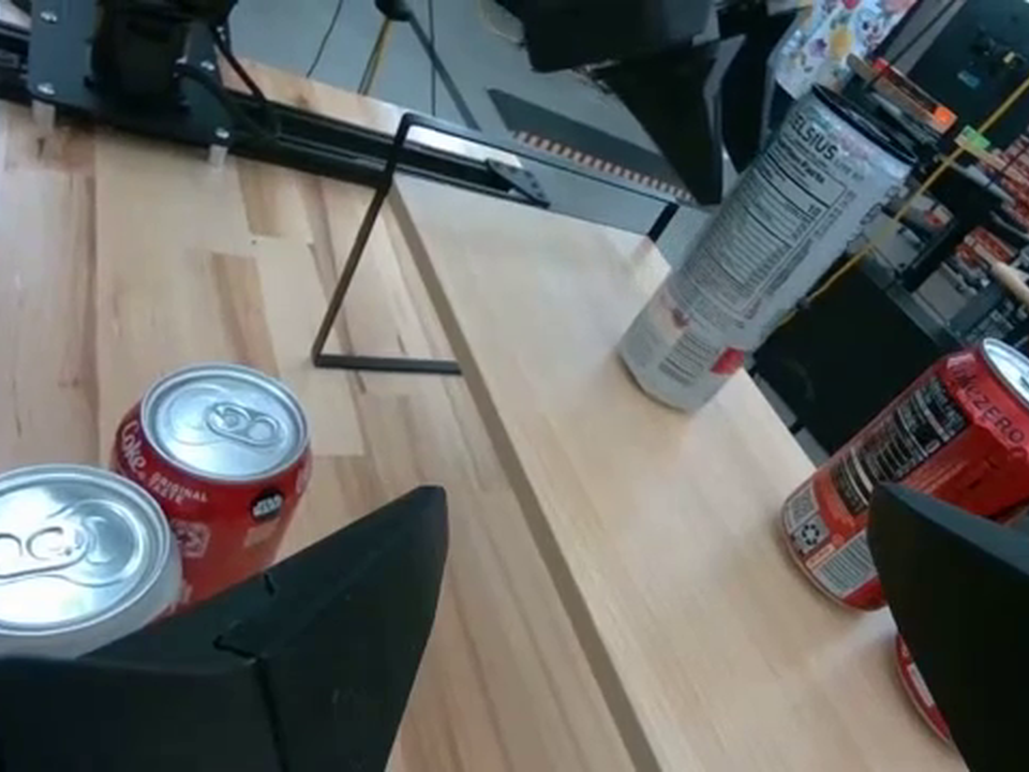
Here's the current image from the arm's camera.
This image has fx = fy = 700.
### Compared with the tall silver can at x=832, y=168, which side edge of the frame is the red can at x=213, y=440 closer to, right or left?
left

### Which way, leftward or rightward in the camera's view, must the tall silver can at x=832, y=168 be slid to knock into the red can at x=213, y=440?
leftward

